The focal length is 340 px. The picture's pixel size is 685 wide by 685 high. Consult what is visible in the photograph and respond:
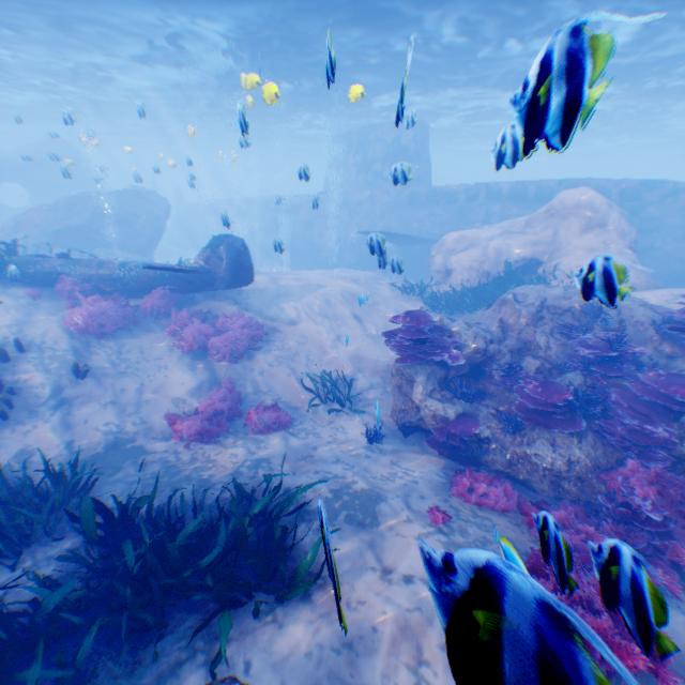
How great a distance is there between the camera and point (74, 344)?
31.2 feet

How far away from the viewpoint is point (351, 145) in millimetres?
28016

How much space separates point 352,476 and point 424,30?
19520 mm

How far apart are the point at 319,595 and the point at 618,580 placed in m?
3.40

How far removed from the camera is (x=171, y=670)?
355 cm

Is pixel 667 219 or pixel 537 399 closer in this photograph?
pixel 537 399

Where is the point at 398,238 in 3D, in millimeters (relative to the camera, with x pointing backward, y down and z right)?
(-20688, -6303, 3394)

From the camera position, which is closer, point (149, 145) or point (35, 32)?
point (35, 32)

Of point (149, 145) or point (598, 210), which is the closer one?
point (598, 210)

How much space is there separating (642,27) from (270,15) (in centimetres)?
1635

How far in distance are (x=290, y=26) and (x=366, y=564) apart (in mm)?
20648

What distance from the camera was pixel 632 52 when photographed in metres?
17.6

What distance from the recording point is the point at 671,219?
16.4 metres

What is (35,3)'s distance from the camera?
14070 millimetres

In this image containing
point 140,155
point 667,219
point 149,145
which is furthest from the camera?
point 140,155

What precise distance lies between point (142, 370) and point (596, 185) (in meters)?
22.8

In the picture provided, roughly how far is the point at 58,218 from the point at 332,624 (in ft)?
82.1

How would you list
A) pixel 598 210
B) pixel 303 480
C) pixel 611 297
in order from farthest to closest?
pixel 598 210
pixel 303 480
pixel 611 297

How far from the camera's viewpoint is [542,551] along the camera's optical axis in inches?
89.4

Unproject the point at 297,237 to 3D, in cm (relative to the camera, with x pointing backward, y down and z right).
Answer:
(-2734, -842, -363)

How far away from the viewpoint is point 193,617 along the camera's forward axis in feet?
13.3

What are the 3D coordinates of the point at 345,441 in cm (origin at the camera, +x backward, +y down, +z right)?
(-817, 236, 6)

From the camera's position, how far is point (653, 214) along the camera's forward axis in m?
16.9
